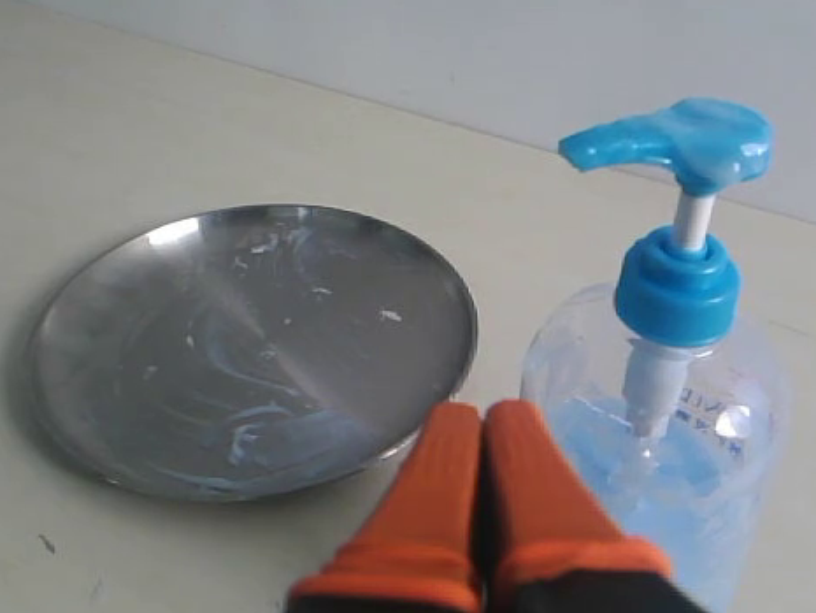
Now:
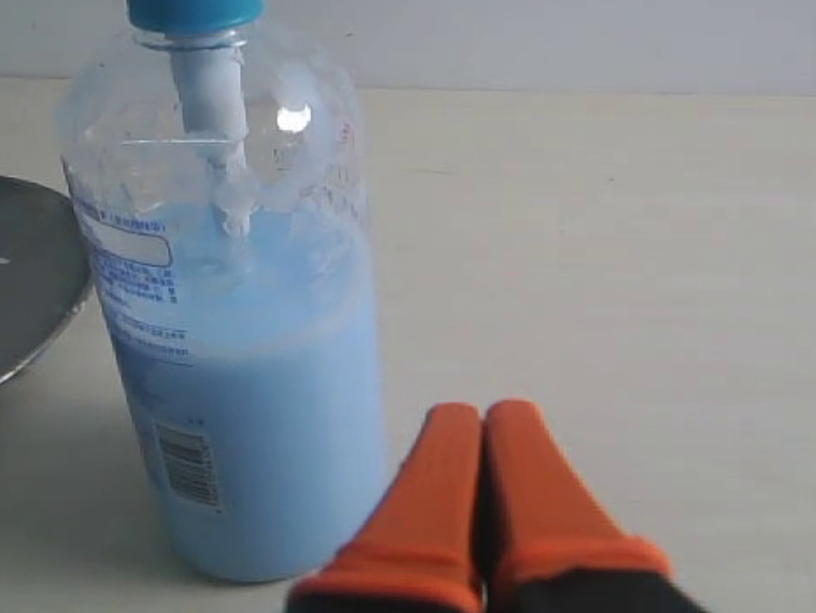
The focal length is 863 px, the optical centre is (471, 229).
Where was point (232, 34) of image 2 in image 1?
[698, 349]
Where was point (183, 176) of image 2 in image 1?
[621, 450]
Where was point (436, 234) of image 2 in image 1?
[781, 405]
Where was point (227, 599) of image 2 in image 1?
out of view
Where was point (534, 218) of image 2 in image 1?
out of view
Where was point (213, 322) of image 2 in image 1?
hidden
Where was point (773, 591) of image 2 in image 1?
out of view
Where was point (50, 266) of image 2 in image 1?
[431, 334]
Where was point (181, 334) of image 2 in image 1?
hidden
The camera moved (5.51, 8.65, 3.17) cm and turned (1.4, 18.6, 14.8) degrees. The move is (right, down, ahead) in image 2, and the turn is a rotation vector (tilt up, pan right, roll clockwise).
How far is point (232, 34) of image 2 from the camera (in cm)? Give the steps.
In image 1: (698, 349)
Lens distortion: small
Corrected for the turn = (698, 349) rotated by (-1.4, -18.6, -14.8) degrees = (441, 341)
Parallax in y = 341 − 34 = 307 px
Pixels from centre = 341 − 229 = 112 px
Depth = (focal length × move down − pixels from centre × move ahead) / parallax = (863 × 8.65 − 112 × 3.17) / 307 = (7464.95 − 355.04) / 307 = 7109.91 / 307 = 23.2 cm
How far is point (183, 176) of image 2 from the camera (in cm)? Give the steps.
In image 1: (621, 450)
Lens distortion: small
Corrected for the turn = (621, 450) rotated by (-1.4, -18.6, -14.8) degrees = (396, 460)
Parallax in y = 460 − 176 = 284 px
Pixels from centre = 460 − 229 = 231 px
Depth = (focal length × move down − pixels from centre × move ahead) / parallax = (863 × 8.65 − 231 × 3.17) / 284 = (7464.95 − 732.27) / 284 = 6732.68 / 284 = 23.7 cm
